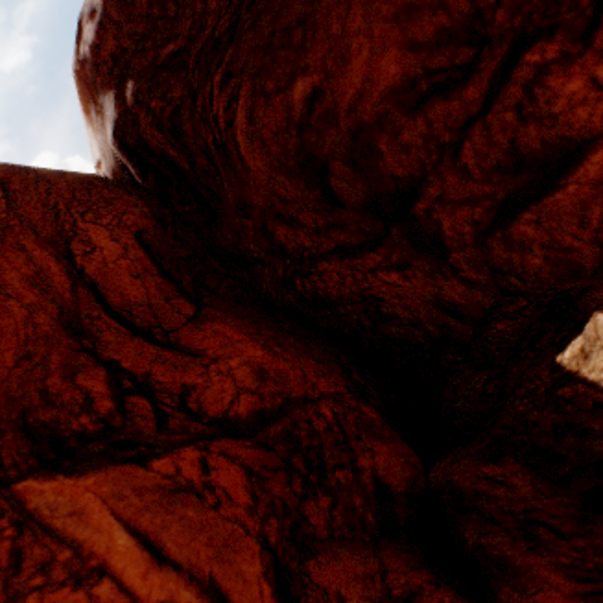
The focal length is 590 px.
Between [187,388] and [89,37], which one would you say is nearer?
[187,388]

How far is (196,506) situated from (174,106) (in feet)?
25.6

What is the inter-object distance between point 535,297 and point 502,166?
6.39ft

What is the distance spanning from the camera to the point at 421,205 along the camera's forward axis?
28.9 feet

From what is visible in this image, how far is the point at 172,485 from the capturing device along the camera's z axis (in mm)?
6506

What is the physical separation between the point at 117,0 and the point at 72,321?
7217mm

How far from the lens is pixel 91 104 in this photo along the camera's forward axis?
1324 centimetres

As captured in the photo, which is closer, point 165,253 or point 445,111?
point 445,111

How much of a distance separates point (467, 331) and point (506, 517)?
13.8 ft

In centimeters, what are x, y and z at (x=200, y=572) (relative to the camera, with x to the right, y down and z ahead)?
(-100, 267, 588)

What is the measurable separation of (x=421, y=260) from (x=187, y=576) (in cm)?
587

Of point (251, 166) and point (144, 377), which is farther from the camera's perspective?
point (251, 166)

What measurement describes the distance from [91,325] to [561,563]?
6.75 metres

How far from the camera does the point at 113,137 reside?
12422mm

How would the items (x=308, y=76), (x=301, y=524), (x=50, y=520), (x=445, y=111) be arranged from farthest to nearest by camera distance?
(x=308, y=76)
(x=445, y=111)
(x=301, y=524)
(x=50, y=520)

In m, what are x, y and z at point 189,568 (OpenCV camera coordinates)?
(-1.10, 2.62, 5.83)

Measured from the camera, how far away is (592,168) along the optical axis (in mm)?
7420

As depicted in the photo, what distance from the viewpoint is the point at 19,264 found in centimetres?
882

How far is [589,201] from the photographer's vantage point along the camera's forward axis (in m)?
7.68

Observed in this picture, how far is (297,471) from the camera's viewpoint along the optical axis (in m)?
8.15

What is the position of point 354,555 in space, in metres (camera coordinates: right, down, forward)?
(0.61, 2.92, 6.82)

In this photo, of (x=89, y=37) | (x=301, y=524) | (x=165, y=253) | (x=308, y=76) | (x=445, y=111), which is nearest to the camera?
(x=301, y=524)

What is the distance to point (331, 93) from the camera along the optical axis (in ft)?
29.4
